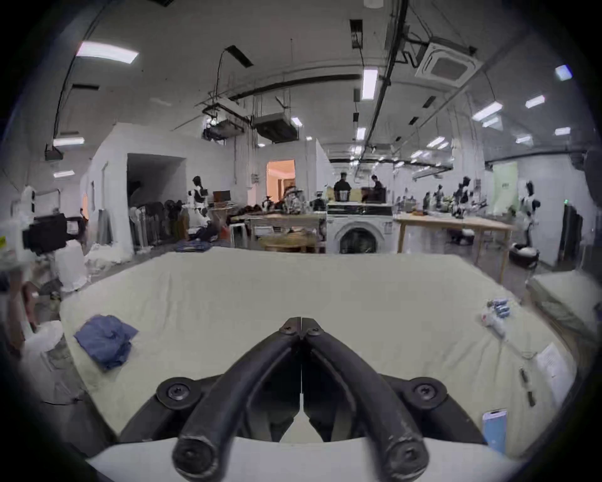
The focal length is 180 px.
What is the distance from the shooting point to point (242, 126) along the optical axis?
17.859 feet

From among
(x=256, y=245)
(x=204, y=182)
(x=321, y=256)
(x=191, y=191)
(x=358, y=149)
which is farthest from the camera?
(x=358, y=149)

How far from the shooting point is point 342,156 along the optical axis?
8014 mm

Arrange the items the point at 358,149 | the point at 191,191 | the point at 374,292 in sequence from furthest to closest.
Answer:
1. the point at 358,149
2. the point at 191,191
3. the point at 374,292

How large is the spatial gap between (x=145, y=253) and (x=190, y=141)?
3.492 meters

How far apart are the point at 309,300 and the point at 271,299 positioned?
0.135 meters

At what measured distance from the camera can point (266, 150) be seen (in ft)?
20.965

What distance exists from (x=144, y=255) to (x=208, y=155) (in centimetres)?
380.8

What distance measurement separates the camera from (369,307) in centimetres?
53.2

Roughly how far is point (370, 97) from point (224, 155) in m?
5.203

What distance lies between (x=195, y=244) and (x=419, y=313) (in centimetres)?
137.0

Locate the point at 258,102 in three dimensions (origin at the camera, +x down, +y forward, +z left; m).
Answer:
(-5.275, 5.338, 1.596)

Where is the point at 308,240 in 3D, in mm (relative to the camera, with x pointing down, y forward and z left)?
(-9, 2059, -96)

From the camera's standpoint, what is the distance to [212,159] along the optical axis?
5.212 meters

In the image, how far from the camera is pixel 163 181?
459.6 centimetres

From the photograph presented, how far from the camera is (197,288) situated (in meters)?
0.651

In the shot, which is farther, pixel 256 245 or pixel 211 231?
pixel 211 231

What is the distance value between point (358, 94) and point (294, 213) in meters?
7.079

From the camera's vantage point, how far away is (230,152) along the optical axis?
5.970 m

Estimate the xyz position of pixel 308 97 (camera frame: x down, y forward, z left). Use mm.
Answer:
(-5964, 5847, -318)

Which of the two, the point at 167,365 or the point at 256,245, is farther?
the point at 256,245

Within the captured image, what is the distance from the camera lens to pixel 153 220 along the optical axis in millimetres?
3661

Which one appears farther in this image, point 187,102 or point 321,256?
point 187,102
